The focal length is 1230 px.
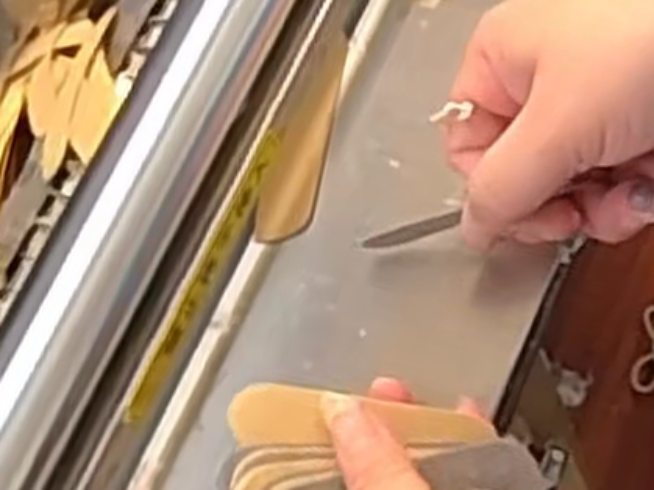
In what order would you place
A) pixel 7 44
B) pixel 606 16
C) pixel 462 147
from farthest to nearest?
1. pixel 7 44
2. pixel 462 147
3. pixel 606 16

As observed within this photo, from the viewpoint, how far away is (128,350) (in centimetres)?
42.3

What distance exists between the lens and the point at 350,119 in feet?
1.41

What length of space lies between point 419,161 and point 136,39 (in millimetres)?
138

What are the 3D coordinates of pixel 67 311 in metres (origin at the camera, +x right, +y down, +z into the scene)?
(-0.087, 0.022, 0.434)

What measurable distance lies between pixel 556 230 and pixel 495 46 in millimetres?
59

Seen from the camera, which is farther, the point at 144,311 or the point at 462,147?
the point at 144,311

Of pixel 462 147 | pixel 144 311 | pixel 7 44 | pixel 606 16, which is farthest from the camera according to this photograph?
pixel 7 44

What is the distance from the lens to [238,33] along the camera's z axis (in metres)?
0.43

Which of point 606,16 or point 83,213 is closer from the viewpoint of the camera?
point 606,16

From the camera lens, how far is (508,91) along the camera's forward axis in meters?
0.35

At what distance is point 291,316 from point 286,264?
0.02m

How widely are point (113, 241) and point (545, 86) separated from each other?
174 millimetres

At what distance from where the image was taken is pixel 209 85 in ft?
1.42

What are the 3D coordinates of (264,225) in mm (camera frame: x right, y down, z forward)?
(-21, -7, 426)

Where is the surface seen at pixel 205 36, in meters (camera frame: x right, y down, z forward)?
(-0.042, -0.073, 0.432)

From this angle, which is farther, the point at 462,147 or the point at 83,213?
the point at 83,213

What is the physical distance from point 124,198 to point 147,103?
34 mm

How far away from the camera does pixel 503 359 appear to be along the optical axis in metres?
0.42

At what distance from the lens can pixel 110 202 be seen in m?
0.44

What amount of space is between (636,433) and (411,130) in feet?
0.78

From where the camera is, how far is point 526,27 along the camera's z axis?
344 mm

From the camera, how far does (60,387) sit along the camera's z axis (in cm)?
42.5
